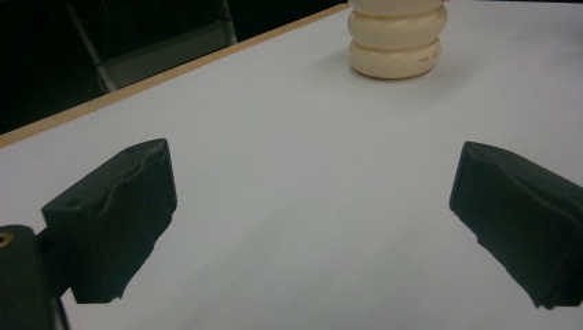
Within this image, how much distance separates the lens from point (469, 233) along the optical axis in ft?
0.569

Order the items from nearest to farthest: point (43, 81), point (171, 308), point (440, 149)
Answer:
point (171, 308) < point (440, 149) < point (43, 81)

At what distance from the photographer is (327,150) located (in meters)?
0.251

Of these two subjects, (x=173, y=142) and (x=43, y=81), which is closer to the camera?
(x=173, y=142)

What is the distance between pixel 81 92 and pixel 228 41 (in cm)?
88.4

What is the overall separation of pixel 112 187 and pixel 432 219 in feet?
0.579

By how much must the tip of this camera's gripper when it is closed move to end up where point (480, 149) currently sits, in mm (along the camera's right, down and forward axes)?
(40, -6, -34)

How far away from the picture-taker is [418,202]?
0.196 metres

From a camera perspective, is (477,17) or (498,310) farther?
(477,17)

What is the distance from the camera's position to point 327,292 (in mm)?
157

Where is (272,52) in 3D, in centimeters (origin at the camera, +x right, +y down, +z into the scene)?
(-2.9, -17.2, 45.7)

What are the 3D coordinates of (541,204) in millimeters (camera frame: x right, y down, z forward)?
(51, 8, 60)

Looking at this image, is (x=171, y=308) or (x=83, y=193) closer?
(x=83, y=193)

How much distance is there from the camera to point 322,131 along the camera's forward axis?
27.5 centimetres

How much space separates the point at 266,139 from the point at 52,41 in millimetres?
1699

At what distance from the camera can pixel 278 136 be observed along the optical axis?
0.910ft

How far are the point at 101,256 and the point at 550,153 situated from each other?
0.911 ft

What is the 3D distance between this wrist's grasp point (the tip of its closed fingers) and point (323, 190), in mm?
106

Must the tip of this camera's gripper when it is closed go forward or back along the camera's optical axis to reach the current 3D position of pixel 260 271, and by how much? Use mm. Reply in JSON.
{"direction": "forward", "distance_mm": 60}

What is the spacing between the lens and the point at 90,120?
35.4 cm

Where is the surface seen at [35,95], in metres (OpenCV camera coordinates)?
(-1.340, -0.364, 1.545)

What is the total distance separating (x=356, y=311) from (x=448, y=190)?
10.7 centimetres

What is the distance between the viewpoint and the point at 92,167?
27.6cm

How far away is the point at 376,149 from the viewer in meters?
0.245

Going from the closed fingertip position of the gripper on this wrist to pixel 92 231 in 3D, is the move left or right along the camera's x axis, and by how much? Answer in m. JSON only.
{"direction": "left", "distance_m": 0.051}

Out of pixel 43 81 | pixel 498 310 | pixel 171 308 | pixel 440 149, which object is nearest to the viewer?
pixel 498 310

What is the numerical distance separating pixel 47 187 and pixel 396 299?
0.292m
